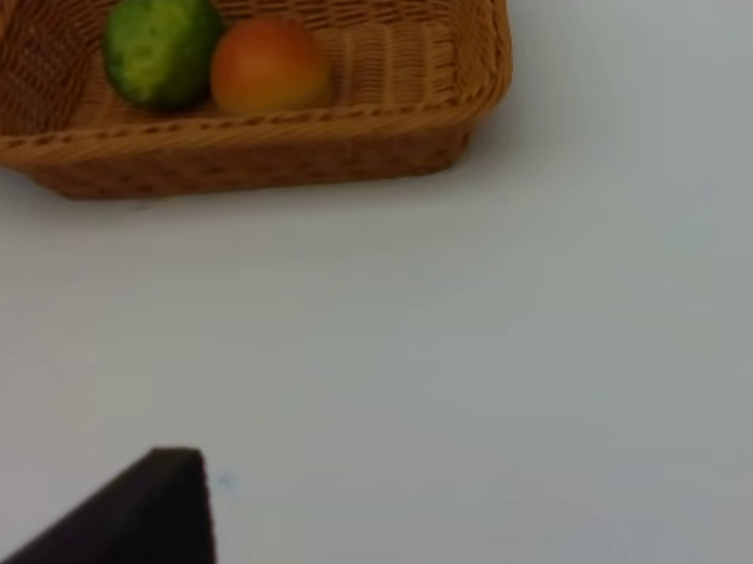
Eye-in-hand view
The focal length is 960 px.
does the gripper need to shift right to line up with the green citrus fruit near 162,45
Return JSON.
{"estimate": false}
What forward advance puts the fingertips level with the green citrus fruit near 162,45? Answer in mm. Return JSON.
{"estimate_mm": 408}
